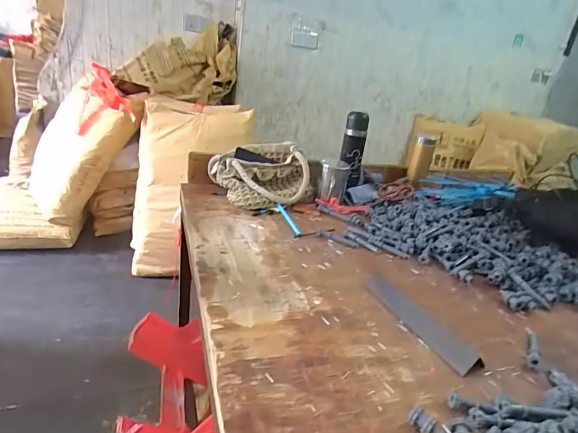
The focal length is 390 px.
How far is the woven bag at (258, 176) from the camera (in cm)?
102.4
